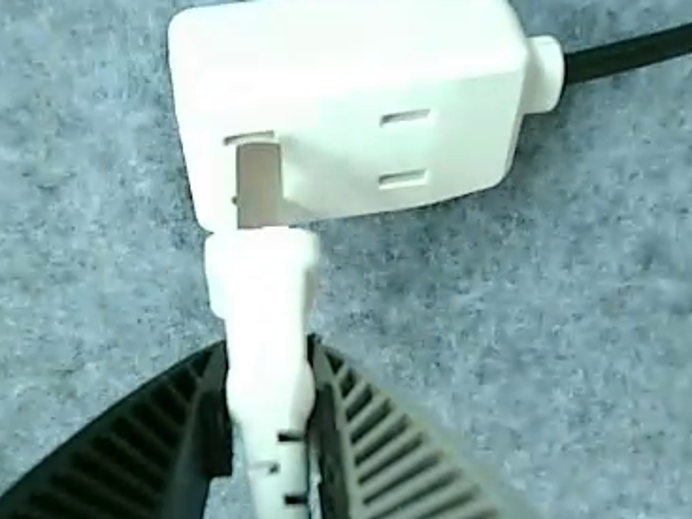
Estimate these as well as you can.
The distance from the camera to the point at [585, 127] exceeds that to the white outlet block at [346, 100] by 27 mm.
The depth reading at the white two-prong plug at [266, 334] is 120 mm.
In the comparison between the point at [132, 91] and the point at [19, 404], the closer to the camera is the point at [132, 91].
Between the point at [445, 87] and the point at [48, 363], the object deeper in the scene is the point at [48, 363].
